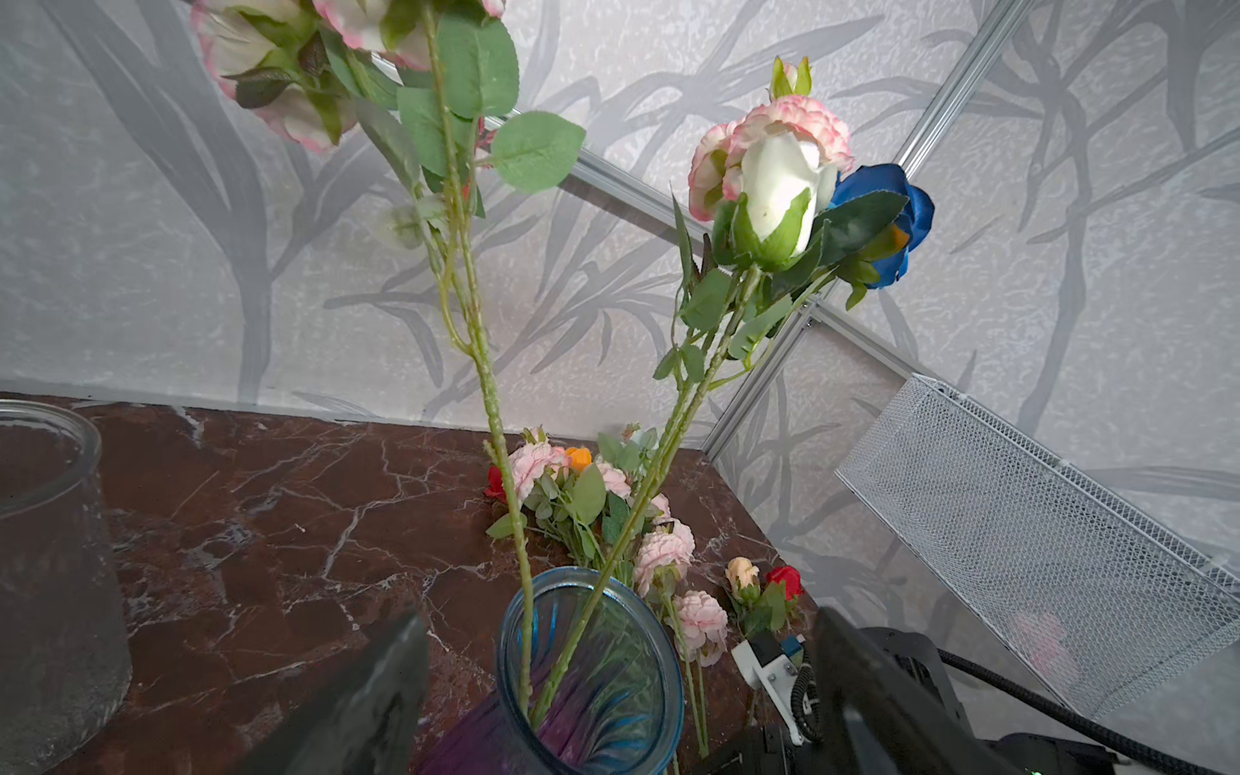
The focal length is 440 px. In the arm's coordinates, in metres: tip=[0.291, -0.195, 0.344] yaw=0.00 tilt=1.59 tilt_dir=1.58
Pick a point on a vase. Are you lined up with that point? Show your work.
Vase: pixel (613, 722)
Going straight down, the gripper lands: below the picture
Error right in the picture ≈ 0.077 m
Error up in the picture ≈ 0.074 m
Picture right, in the arm's axes = (cos(yaw), sin(yaw)) = (cos(0.00), sin(0.00)) = (1.000, 0.000)
Picture up, in the arm's axes = (-sin(yaw), cos(yaw)) = (0.000, 1.000)
Move = error right · picture right + error up · picture up = 0.077 · (1.000, 0.000) + 0.074 · (0.000, 1.000) = (0.077, 0.074) m
Target = tip + move = (0.291, -0.195) + (0.077, 0.074) = (0.368, -0.121) m
Distance to move = √(0.077² + 0.074²) = 0.107 m
Lined up (within 0.02 m)? 0.107 ≥ 0.02, so no
